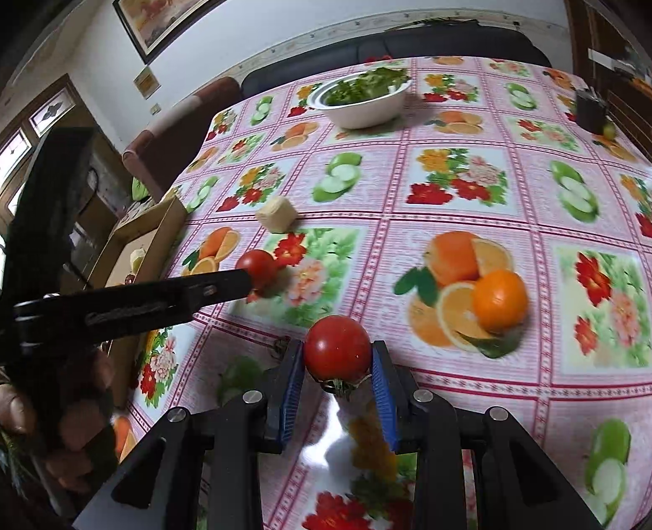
<question>Answer this for the image: the point at (146, 277) closer to the camera than the stemmed tomato at (337, 349)? Answer yes or no.</question>
<answer>no</answer>
<question>From the camera, how far is the point at (522, 372)? Give it in inches. Roughly is fine. Tell me briefly.</question>
<answer>Maybe 4 inches.</answer>
<question>between the point at (505, 463) and the point at (222, 297) which is further from camera
Tell me briefly.</question>
<answer>The point at (222, 297) is the farther one.</answer>
<question>Distance of the point at (390, 463) from the lens? Give it in inches. Roughly is fine. Tell me briefly.</question>
<answer>About 4 inches from the camera.</answer>
<question>Range to the point at (272, 170)? Give it in inches. Roughly is fine. Tell me briefly.</question>
<answer>Somewhere near 13 inches.</answer>
<question>What distance is the point at (191, 271) from the camera at? Give it in inches. Roughly is fine. Tell me briefly.</question>
<answer>That's 10 inches.</answer>
